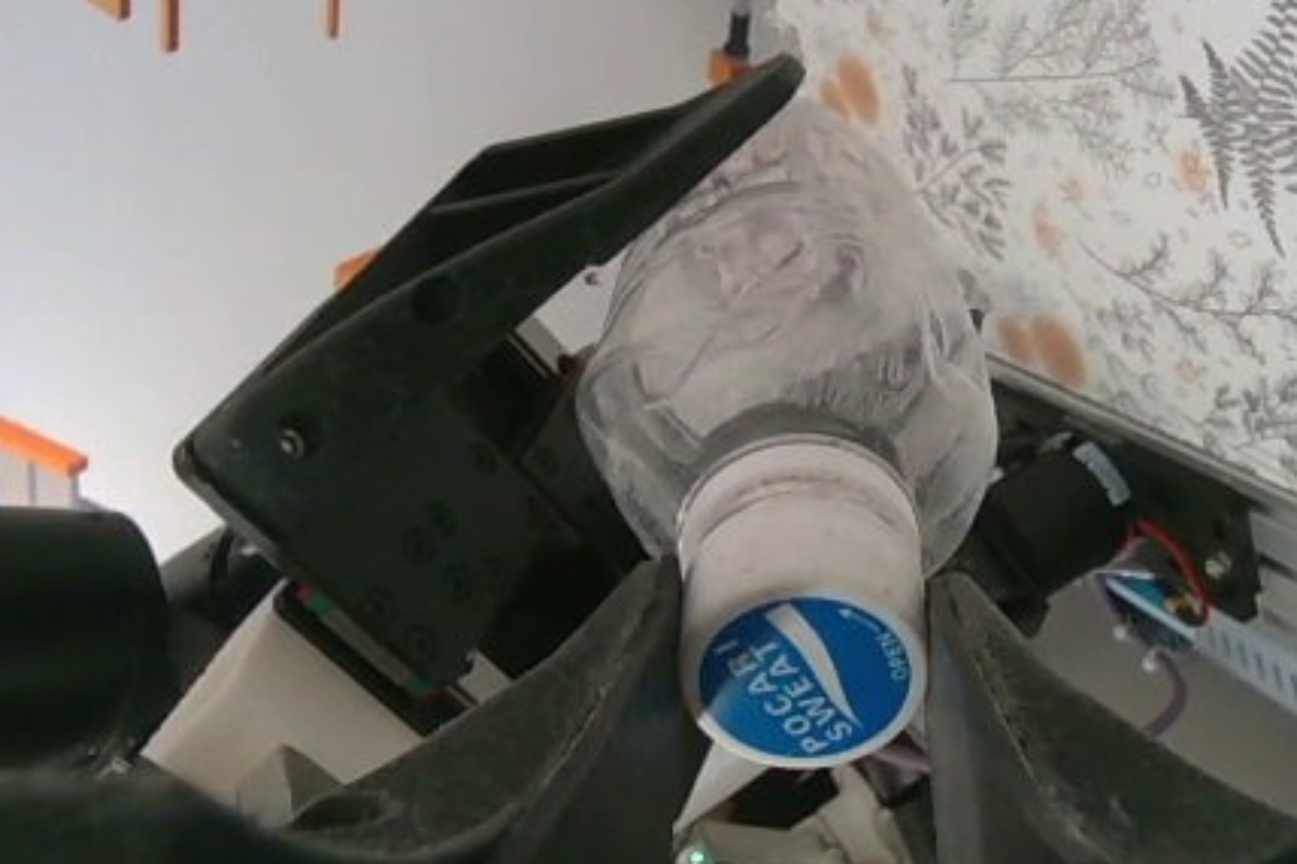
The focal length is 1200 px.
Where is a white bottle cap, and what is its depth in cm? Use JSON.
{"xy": [804, 668], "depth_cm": 13.5}
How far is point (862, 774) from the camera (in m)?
1.49
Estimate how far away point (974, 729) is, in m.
0.10
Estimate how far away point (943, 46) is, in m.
0.54
